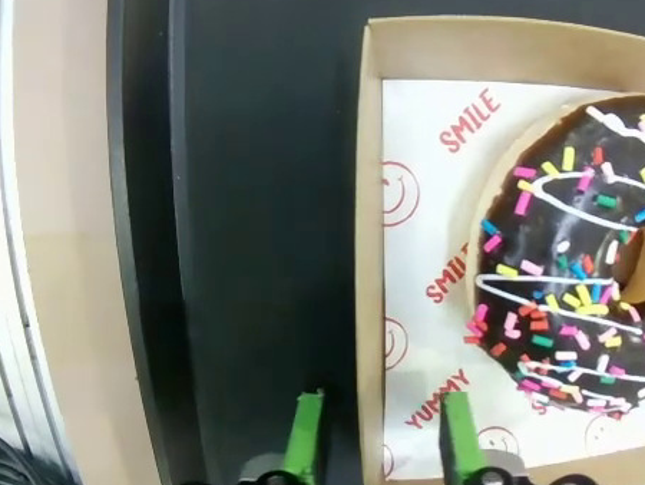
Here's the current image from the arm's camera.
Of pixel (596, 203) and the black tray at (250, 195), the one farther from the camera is the black tray at (250, 195).
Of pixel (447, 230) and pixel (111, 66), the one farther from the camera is pixel (447, 230).
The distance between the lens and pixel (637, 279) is 12.7 cm.
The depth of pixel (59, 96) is 13.7 cm.
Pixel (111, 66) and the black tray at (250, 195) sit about 5.4 cm from each other.
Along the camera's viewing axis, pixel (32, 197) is 14.4 cm out.
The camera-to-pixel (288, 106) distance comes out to 14.3 cm.
